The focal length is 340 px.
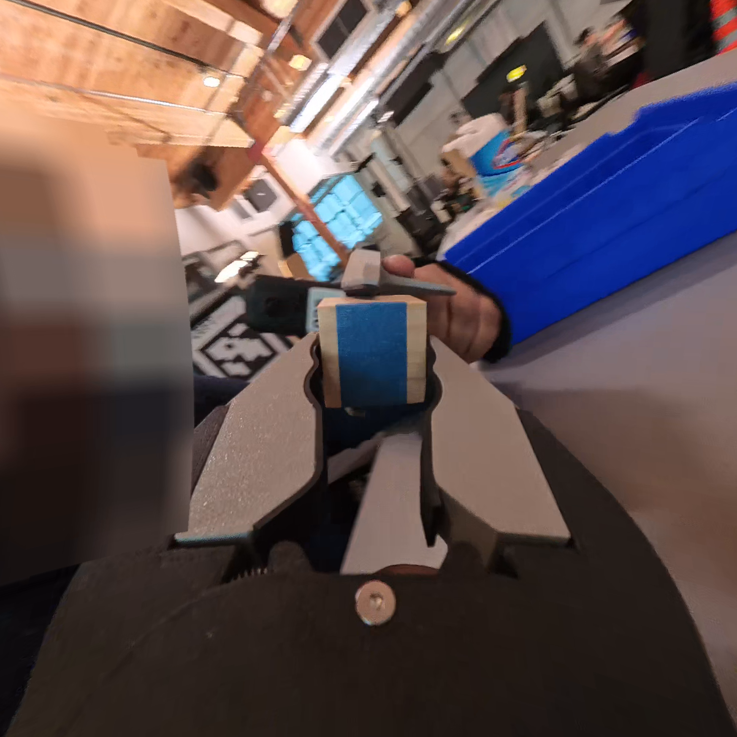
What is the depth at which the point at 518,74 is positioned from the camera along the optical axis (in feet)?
16.30

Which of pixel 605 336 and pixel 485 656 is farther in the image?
pixel 605 336

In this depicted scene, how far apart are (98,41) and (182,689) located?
423.1cm

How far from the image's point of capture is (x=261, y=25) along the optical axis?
3.30 metres

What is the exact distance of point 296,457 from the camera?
0.08 m

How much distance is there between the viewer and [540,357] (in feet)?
1.10

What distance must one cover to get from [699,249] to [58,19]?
394.8 centimetres

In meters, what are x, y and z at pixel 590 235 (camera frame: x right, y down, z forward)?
(0.198, -0.118, 0.302)

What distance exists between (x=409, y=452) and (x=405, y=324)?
0.26 metres

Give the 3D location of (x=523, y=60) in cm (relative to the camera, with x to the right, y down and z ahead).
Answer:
(225.2, -448.4, 494.6)

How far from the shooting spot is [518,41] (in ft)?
16.18

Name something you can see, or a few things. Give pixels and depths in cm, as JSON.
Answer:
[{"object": "black-and-white marker board", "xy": [232, 349], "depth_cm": 92.8}, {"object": "blue bin", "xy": [627, 226], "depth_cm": 29.3}, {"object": "cube", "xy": [372, 354], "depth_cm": 12.5}, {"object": "wipes tub", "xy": [499, 161], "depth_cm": 67.9}]

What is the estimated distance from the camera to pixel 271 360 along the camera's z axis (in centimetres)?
95.3

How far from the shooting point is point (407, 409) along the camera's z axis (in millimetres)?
417

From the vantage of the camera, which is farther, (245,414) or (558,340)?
(558,340)

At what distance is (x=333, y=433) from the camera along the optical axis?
1.472 feet

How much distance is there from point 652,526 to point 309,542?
0.36 m

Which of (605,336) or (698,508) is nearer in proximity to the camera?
(698,508)
